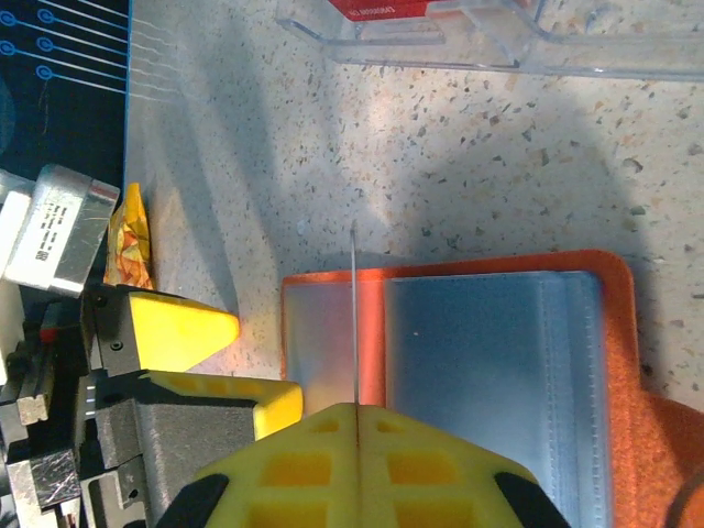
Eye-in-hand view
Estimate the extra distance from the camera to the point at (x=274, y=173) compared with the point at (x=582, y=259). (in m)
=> 0.133 meters.
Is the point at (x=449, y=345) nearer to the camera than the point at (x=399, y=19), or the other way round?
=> The point at (x=449, y=345).
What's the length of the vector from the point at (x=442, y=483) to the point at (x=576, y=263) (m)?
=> 0.062 meters.
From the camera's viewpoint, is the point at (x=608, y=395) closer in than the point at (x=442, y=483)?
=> No.
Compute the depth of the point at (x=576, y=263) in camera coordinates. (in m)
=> 0.102 meters.
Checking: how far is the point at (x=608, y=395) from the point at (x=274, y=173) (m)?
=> 0.189 meters.
